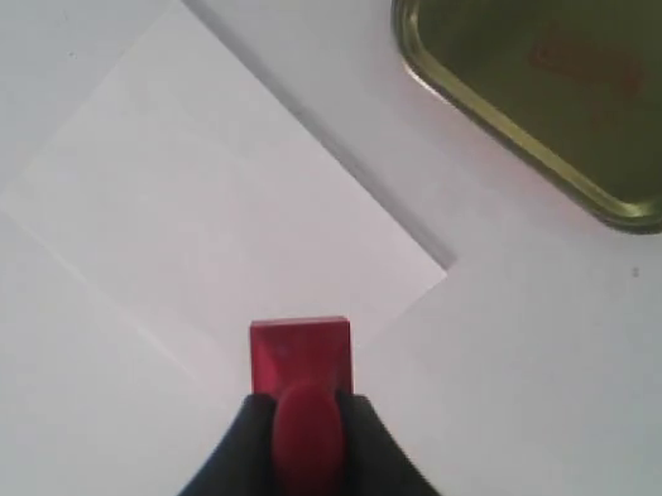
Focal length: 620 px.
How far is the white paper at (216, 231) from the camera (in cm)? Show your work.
True span ≈ 10.1 cm
Opposite edges: (132, 316), (311, 137)
Span in the image = √((311 - 132)² + (316 - 137)²) = 253 px
Depth = focal length · true span / span in the image = 620 · 10.1 / 253 = 24.8 cm
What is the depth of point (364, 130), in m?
0.231
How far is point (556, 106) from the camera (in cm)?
22.5
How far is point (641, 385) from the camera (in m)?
0.247
